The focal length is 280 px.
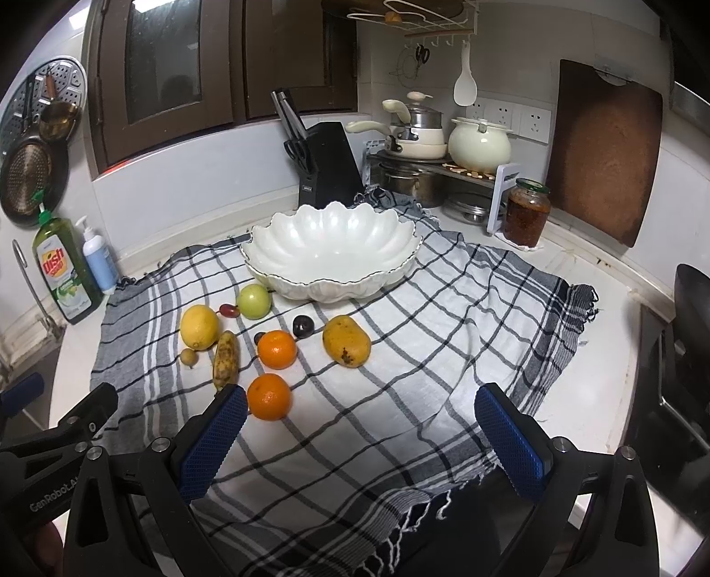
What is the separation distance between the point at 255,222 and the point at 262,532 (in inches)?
26.03

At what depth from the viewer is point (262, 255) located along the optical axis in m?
0.45

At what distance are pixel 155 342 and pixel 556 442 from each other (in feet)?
1.50

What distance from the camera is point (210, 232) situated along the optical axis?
0.61m

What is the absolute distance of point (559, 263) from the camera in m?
0.50

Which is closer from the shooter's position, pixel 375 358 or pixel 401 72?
pixel 375 358

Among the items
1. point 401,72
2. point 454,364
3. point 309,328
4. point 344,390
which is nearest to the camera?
point 344,390

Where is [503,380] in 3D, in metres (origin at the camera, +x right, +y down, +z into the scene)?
(0.172, 0.106, 0.277)

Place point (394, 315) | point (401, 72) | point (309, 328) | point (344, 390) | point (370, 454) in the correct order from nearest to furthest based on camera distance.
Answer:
point (370, 454) → point (344, 390) → point (309, 328) → point (394, 315) → point (401, 72)

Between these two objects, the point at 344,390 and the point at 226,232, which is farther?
the point at 226,232

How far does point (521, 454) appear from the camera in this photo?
0.06 metres

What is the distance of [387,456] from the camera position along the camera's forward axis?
0.22 meters

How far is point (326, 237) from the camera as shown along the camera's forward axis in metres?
0.54

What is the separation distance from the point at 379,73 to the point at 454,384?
0.85 m

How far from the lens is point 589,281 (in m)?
0.44

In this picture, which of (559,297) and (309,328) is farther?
(559,297)

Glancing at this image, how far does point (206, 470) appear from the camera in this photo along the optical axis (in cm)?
6.5

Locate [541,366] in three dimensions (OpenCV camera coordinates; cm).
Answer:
(23.5, 9.4, 28.1)

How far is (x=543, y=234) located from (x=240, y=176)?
0.79 m

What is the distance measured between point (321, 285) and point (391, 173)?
493 mm

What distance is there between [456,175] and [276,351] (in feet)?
1.74

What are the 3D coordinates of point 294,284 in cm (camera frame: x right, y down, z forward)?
(-7.4, -0.5, 33.5)

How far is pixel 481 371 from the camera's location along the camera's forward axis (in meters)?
0.29
